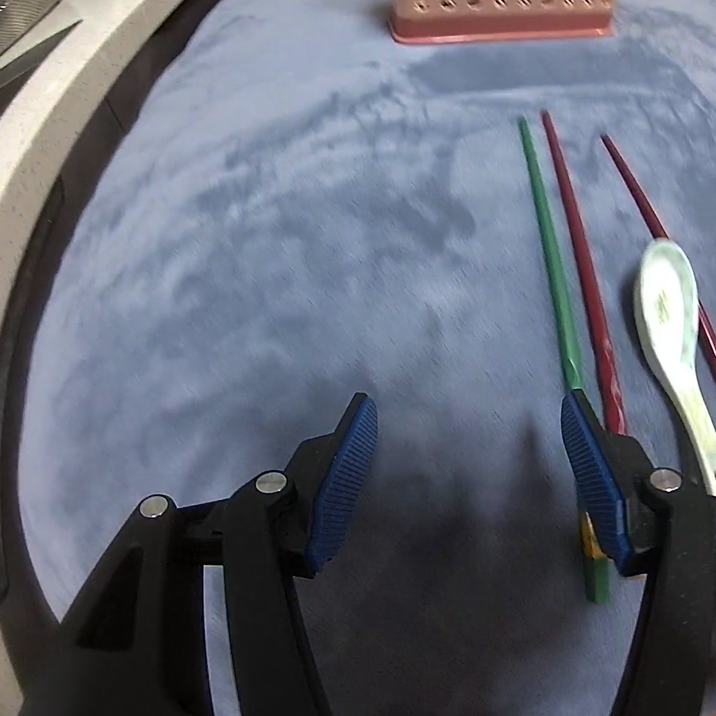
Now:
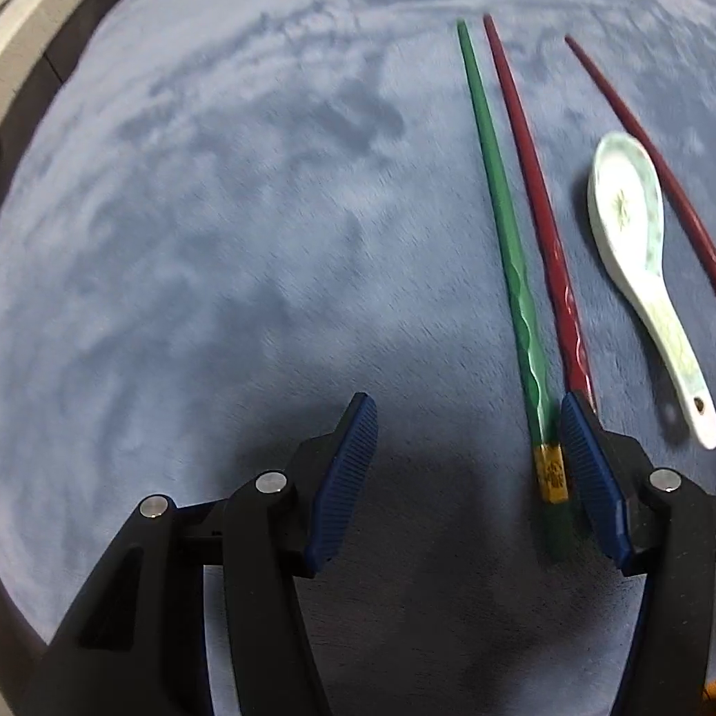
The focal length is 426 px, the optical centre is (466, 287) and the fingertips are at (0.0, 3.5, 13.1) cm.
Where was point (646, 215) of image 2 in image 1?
[683, 313]
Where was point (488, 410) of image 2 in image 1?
[545, 481]
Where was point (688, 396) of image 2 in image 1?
[709, 470]
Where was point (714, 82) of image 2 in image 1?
out of view
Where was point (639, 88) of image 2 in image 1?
[679, 185]
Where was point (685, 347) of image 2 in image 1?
[710, 429]
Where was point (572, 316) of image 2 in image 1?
[617, 403]
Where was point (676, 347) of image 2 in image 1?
[702, 429]
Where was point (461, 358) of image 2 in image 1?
[525, 438]
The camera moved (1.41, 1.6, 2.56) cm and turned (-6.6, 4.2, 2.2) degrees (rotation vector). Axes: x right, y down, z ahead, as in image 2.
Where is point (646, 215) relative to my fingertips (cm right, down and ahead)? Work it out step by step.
Match in image 1: (683, 313)
Lens distortion: too large to triangulate
Estimated depth ≈ 15.7 cm
Right of the camera ≈ 7.2 cm
Down from the camera ≈ -2.9 cm
Offset = (right, down, depth) − fingertips = (7.2, -2.9, 15.7) − (0.0, 3.5, 13.1) = (7.2, -6.4, 2.6) cm
Between the fingers? no
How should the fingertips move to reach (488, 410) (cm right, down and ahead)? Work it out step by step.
Match in image 1: (545, 481)
Lens distortion: too large to triangulate
Estimated depth ≈ 12.9 cm
Right of the camera = (x − centre x) × depth / focal length = (488 − 466) × 12.9 / 426 = 0.7 cm
Down from the camera = (y − centre y) × depth / focal length = (410 − 287) × 12.9 / 426 = 3.7 cm
Offset = (right, down, depth) − fingertips = (0.7, 3.7, 12.9) − (0.0, 3.5, 13.1) = (0.7, 0.2, -0.2) cm
Between the fingers? yes
